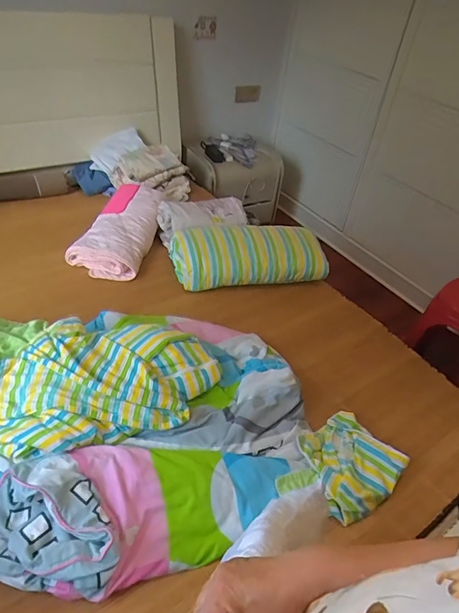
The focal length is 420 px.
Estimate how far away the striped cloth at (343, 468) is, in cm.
100.8
